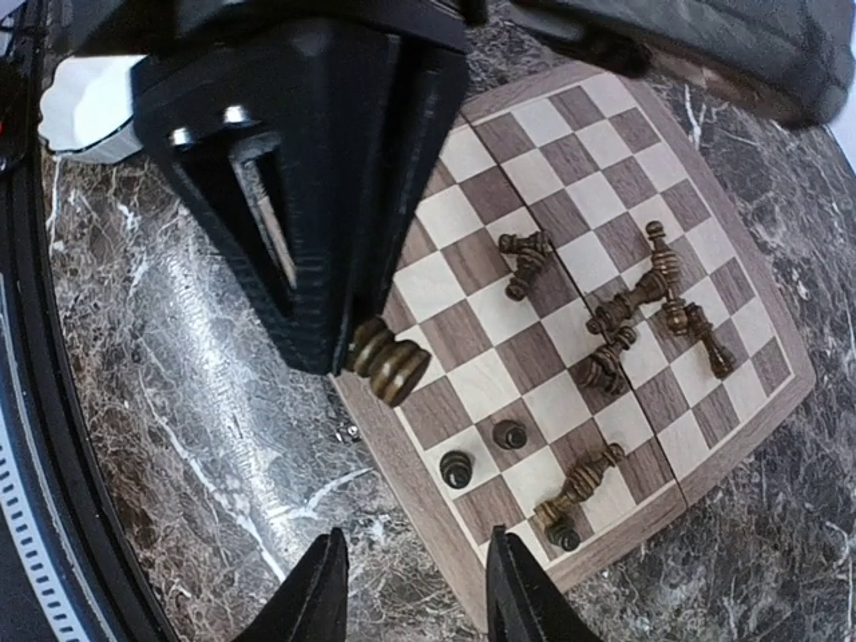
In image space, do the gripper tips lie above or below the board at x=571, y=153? Below.
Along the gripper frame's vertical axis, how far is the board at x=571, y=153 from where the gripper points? Up: 2.7 inches.
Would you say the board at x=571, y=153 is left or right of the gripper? Right.
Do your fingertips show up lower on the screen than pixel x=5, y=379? Yes.
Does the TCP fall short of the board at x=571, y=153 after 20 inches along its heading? No.
